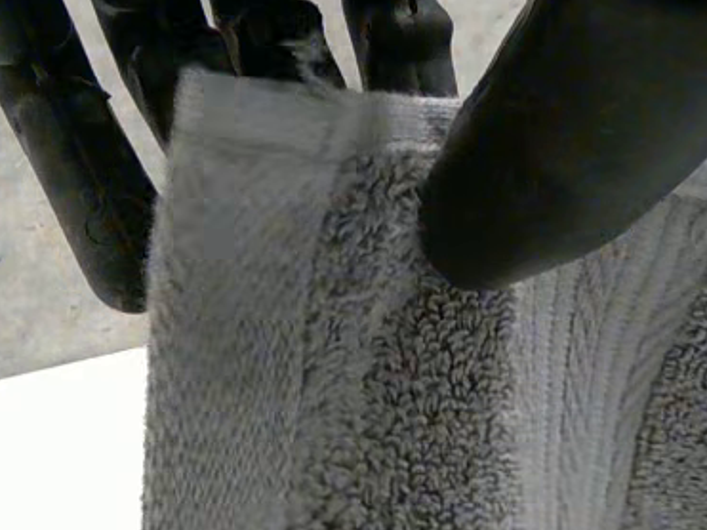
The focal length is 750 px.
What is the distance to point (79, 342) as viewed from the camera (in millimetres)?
661

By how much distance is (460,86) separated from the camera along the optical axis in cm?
83.9

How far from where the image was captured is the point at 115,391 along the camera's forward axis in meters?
0.593

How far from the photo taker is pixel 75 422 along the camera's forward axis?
54.4cm

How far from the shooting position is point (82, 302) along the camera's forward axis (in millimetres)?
658

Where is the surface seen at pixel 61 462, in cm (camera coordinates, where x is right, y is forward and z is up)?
(-19.3, 49.1, -13.1)

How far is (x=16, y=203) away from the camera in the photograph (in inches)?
24.44

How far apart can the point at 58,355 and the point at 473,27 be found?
549mm

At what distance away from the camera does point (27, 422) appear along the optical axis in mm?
549

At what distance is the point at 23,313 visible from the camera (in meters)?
0.634

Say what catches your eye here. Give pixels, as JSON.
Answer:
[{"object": "towel", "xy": [509, 519]}]

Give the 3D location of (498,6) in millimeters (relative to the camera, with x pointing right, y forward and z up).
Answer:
(162, 846, 288)
